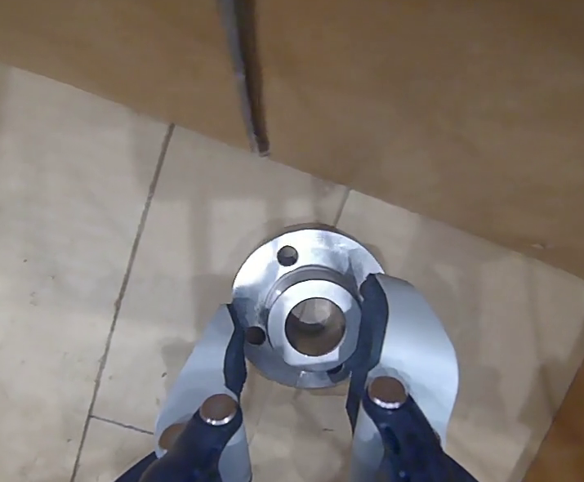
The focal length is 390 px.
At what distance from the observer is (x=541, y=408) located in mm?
148

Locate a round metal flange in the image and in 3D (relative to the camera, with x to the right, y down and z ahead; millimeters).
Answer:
[291, 278], at (-1, 14, 128)

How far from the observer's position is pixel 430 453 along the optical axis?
70mm

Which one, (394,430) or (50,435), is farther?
(50,435)

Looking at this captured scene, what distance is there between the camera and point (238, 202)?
0.142m

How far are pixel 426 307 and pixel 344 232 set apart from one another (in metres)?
0.047

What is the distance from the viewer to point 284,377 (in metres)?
0.128

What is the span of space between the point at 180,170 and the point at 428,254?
0.305 feet

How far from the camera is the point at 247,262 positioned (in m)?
0.137

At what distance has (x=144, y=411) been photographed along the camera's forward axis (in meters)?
0.145

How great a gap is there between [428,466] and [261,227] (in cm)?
9.4

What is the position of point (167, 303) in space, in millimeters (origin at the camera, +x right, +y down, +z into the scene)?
(-45, 24, 143)

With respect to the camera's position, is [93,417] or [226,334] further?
[93,417]

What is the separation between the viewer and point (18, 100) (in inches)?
5.47

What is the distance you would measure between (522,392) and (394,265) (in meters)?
0.074

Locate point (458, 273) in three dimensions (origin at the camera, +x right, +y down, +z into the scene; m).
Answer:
(0.062, 0.013, 0.144)

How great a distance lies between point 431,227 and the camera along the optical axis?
14.4cm

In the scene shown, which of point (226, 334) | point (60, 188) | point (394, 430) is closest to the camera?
point (394, 430)
